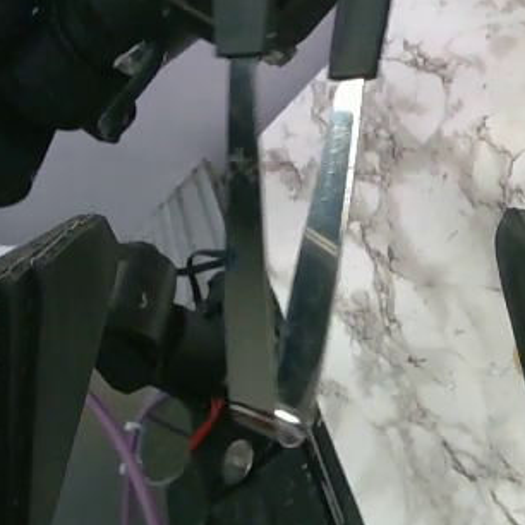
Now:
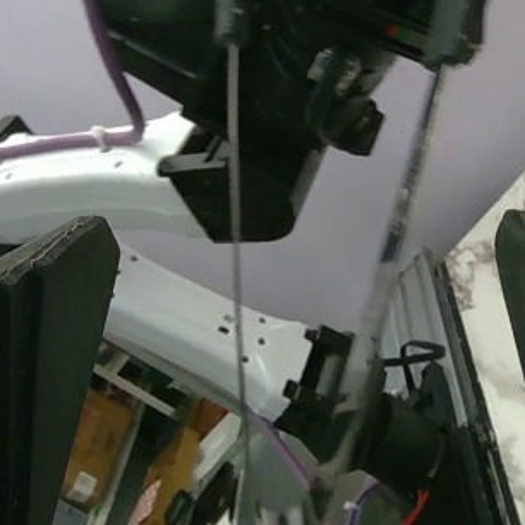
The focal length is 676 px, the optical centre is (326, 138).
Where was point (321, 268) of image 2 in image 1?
[90, 183]
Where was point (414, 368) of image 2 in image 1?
[200, 277]
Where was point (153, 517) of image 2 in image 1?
out of view
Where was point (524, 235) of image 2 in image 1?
on the gripper
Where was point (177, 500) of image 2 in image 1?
out of view
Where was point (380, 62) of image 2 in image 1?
moved
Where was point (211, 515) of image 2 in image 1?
out of view
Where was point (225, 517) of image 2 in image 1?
out of view
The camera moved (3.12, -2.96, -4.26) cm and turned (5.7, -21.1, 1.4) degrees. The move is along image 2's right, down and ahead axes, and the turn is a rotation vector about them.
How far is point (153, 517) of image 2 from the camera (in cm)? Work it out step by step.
Same point in image 1: out of view, so can't triangulate
Estimated depth: about 210.6 cm
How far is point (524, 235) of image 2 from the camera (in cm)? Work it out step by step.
Same point in image 1: it moves with the camera, so can't triangulate
Estimated depth: about 12.7 cm
